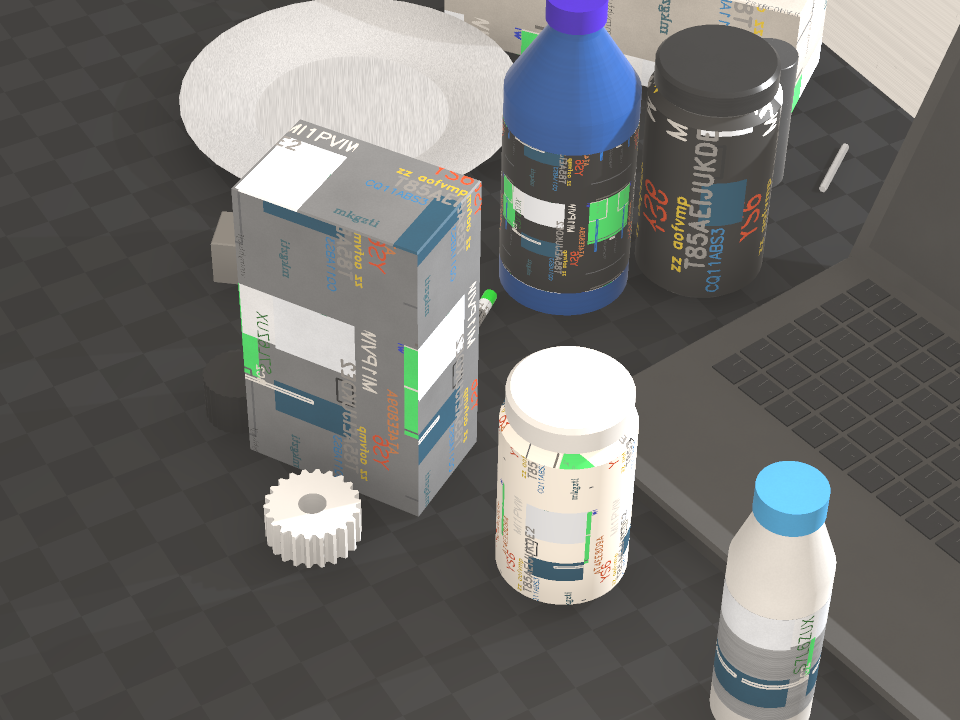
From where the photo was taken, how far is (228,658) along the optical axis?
103.1cm

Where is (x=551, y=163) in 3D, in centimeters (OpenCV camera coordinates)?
(3.5, -9.7, 114.0)

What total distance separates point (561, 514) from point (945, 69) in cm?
34.0

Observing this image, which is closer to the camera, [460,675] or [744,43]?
[460,675]

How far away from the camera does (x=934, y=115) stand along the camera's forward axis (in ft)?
3.885

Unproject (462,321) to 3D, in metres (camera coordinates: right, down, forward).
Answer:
(-0.008, -0.018, 1.062)

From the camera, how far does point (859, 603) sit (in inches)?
41.14

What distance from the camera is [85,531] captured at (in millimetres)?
1087

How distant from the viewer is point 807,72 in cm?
135.0

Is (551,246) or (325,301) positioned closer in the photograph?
(325,301)

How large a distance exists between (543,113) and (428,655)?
0.896ft

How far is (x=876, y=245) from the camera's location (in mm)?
1214

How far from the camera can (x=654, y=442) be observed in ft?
3.673

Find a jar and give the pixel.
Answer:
(708, 160)

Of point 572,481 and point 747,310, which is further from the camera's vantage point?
point 747,310

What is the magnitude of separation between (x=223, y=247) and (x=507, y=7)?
26.2cm

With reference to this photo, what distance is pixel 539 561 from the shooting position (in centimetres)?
103.3

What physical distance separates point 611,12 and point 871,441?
1.109 feet
